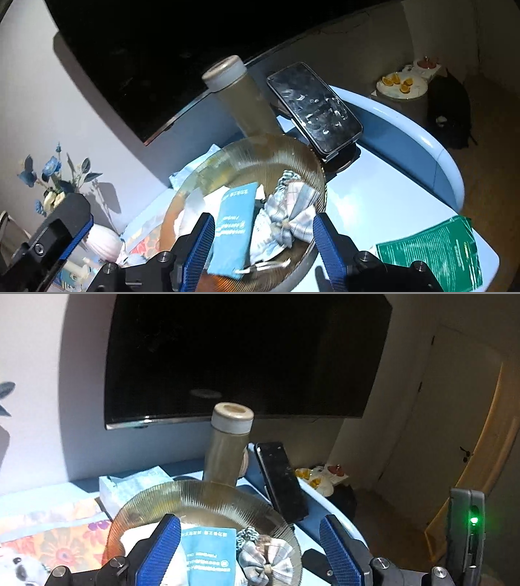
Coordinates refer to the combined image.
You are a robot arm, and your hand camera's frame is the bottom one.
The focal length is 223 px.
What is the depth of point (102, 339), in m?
0.288
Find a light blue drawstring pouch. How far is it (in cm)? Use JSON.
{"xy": [207, 568], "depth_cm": 25.7}
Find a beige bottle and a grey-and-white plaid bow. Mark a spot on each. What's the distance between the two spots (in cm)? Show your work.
Beige bottle: pixel (227, 444), depth ≈ 37.1 cm
Grey-and-white plaid bow: pixel (267, 560), depth ≈ 28.7 cm
Offset across the image ≈ 17.7 cm
Depth offset = 37.1 − 28.7 = 8.4 cm
Straight-line distance = √(offset across the image² + depth offset²) = √(17.7² + 8.4²) = 19.6 cm
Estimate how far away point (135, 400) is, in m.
0.301
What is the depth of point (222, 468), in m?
0.397
